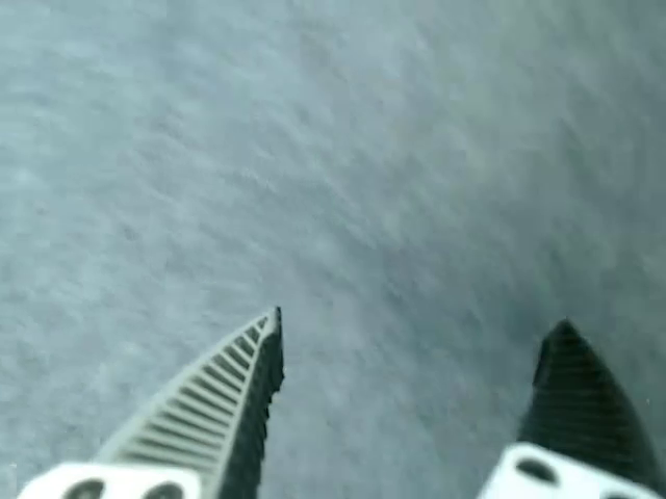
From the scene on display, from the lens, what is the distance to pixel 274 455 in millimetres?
187

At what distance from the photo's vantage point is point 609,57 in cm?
16.2

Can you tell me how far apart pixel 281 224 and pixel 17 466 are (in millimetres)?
147

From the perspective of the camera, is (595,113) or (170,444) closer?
(170,444)

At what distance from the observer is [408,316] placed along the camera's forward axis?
0.178 m

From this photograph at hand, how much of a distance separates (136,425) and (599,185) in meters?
0.164

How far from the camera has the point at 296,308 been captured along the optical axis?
180 mm

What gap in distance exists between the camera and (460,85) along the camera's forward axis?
16.6 cm

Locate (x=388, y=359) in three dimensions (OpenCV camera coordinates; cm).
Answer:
(2.4, 4.3, 18.1)

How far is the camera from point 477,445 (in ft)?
0.605

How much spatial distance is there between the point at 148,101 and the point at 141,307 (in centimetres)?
7.7

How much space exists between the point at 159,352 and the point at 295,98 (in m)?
0.109

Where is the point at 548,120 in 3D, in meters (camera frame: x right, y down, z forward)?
(0.078, -0.044, 0.166)

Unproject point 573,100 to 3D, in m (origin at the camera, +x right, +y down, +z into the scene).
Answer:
(0.086, -0.050, 0.164)

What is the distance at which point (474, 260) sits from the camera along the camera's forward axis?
0.174m

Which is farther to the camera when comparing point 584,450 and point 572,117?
point 572,117

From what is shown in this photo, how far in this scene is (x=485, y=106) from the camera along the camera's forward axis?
0.166 m

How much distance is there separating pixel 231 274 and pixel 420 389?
0.085m

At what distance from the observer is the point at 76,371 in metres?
0.186

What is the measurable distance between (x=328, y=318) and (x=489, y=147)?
85mm
